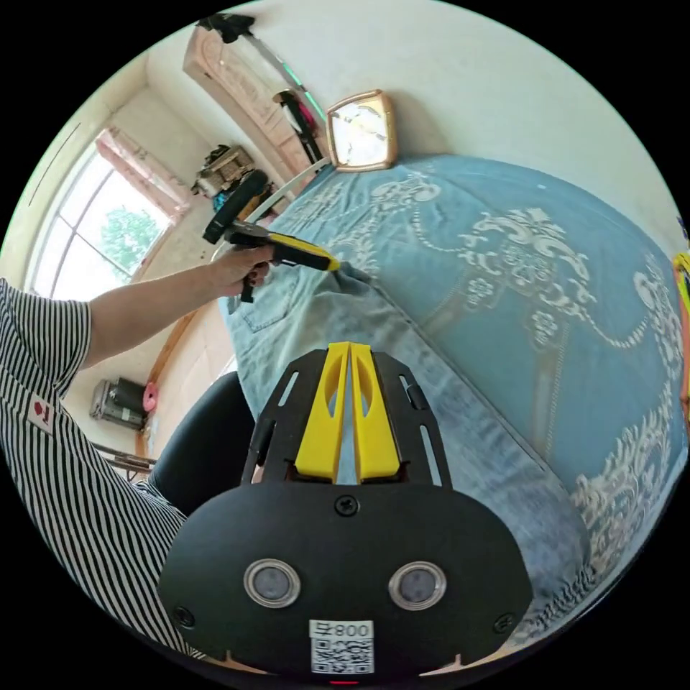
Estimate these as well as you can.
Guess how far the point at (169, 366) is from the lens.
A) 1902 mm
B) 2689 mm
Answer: B
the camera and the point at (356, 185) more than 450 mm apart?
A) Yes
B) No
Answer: A
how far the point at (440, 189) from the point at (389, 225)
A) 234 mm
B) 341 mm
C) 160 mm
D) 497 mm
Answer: A
